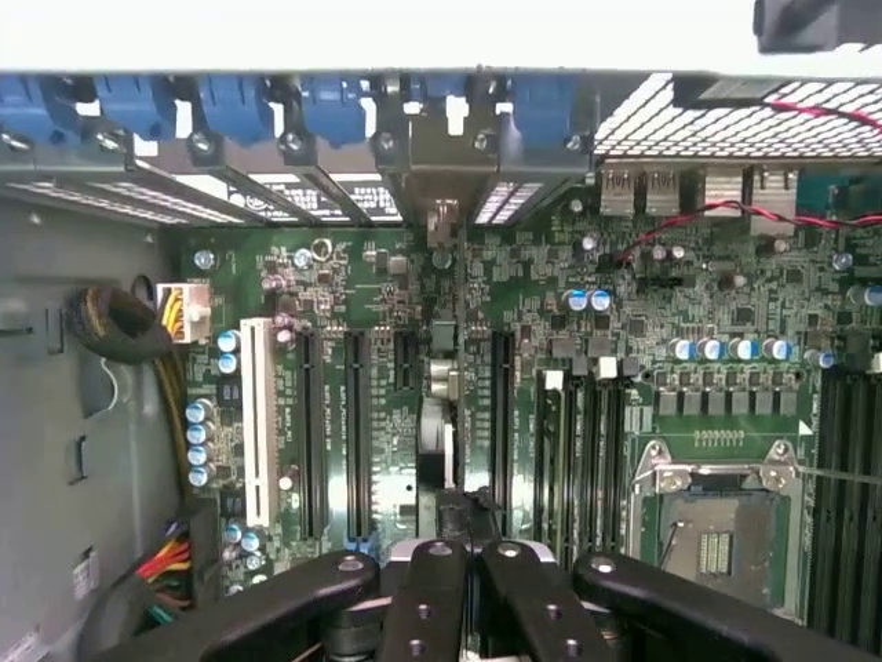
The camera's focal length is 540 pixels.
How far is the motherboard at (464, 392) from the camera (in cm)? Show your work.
True span ≈ 27.2 cm
Edges: (188, 379), (818, 410)
Apparent span = √((818 − 188)² + (410 − 379)²) = 631 px
Depth = focal length × true span / apparent span = 540 × 27.2 / 631 = 23.3 cm
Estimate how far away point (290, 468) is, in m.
0.231
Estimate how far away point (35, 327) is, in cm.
15.5
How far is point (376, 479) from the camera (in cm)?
23.5
